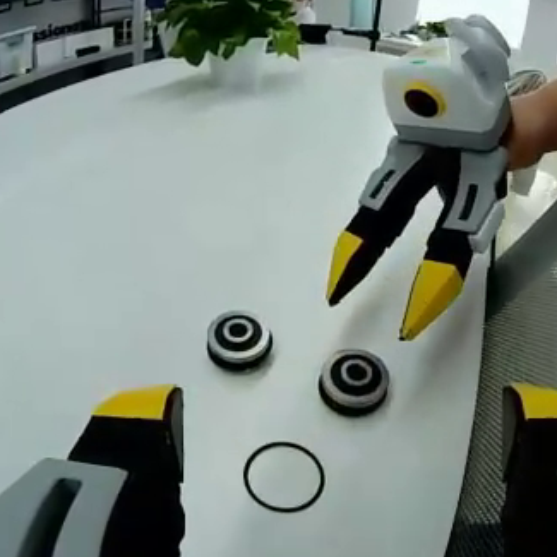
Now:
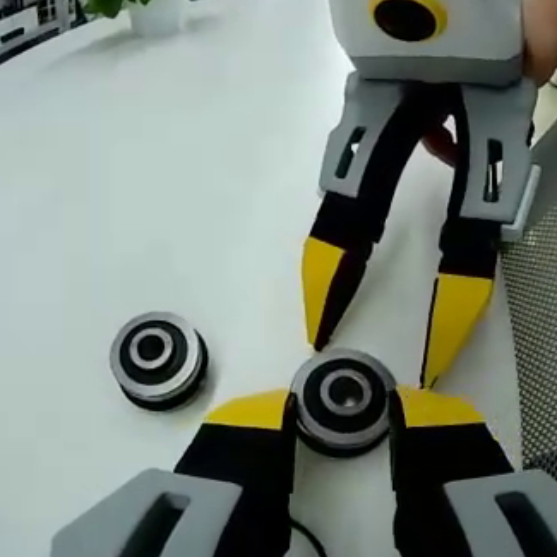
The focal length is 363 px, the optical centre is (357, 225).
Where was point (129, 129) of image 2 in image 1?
[216, 176]
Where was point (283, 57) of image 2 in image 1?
[344, 130]
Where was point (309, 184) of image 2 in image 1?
hidden
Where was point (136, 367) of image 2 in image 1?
[226, 340]
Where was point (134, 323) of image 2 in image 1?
[226, 315]
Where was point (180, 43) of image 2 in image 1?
[256, 101]
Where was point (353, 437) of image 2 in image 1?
[357, 399]
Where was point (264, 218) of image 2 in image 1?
[319, 263]
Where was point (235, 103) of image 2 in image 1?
[303, 169]
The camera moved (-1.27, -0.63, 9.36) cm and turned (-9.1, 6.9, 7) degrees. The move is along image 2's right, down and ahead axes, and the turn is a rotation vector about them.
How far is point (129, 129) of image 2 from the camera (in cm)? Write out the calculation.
Match in image 1: (216, 176)
Lens distortion: too large to triangulate
Estimated depth ≈ 29.5 cm
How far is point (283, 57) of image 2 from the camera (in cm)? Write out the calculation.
Match in image 1: (344, 130)
Lens distortion: too large to triangulate
Estimated depth ≈ 49.1 cm
